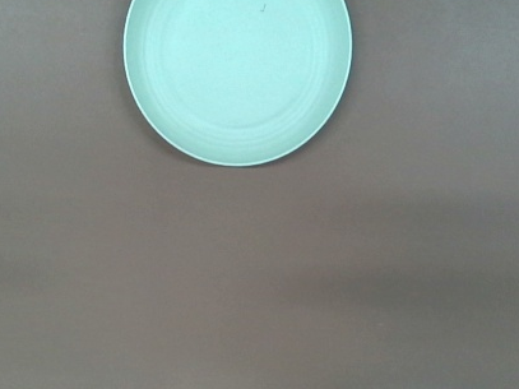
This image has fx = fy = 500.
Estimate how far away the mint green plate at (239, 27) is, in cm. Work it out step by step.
Physical size ≈ 22.6 cm
Edges: (124, 45), (351, 45)
Size in pixels = 351 - 124 = 227 px
Distance = focal length * physical size / size in pixels = 500 * 22.6 / 227 = 49.8 cm
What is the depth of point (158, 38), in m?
0.498
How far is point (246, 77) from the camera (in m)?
0.511
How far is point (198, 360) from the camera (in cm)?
61.4
